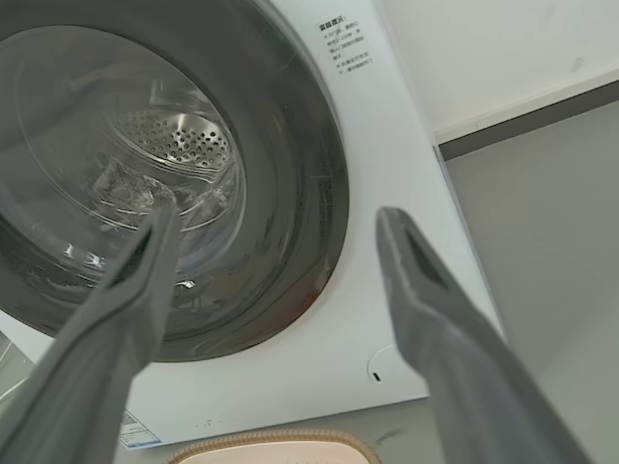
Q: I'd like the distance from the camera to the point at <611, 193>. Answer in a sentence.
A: In this image, the depth of the point at <611, 193> is roughly 852 millimetres.
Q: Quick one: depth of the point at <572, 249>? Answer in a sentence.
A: Measured from the camera, the point at <572, 249> is 806 millimetres away.
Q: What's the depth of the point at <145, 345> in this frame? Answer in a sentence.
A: From where the picture was taken, the point at <145, 345> is about 90 millimetres away.
